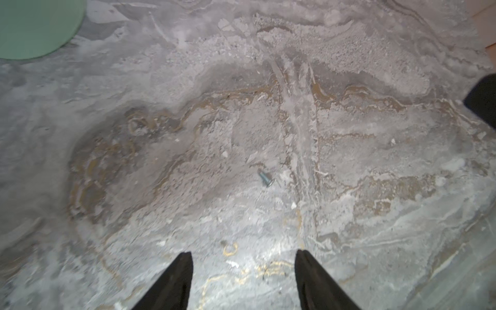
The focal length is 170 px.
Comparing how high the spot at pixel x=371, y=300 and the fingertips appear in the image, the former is lower.
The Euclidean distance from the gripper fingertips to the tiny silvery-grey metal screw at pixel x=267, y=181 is 9 cm.
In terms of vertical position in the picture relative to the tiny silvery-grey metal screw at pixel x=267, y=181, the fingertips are further down.
